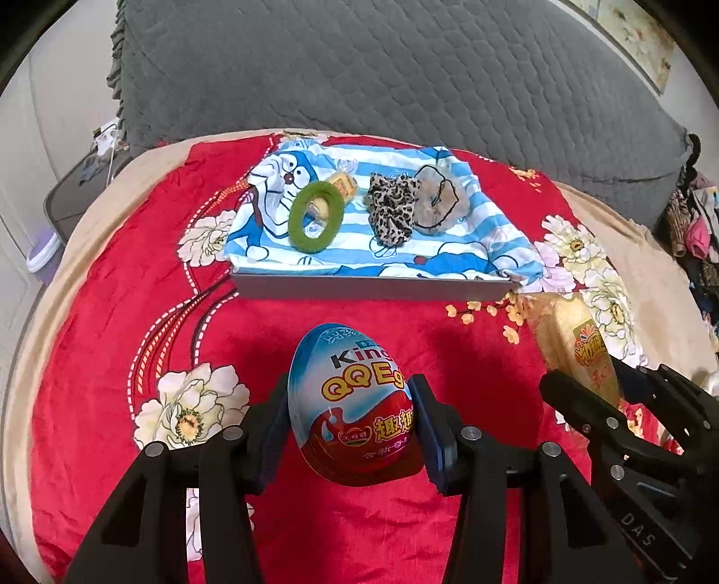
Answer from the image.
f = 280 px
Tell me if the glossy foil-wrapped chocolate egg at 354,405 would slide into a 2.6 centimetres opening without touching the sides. Nope
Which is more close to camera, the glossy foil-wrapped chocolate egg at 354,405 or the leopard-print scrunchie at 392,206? The glossy foil-wrapped chocolate egg
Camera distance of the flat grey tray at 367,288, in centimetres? Around 27.1 centimetres
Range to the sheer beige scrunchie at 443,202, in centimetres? Around 32.8 centimetres
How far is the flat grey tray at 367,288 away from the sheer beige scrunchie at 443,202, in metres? Around 0.164 metres
